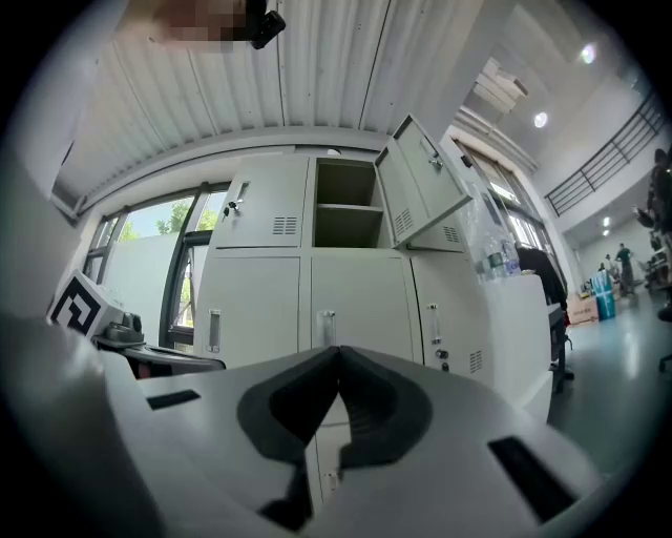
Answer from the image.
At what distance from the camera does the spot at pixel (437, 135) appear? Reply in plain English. It's roughly 1.046 m from the lens.
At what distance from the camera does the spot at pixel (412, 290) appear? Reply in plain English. It's roughly 0.425 m from the lens.
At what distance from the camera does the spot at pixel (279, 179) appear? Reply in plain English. It's roughly 0.514 m from the lens.
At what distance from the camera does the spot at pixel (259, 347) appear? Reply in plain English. It's roughly 0.336 m from the lens.
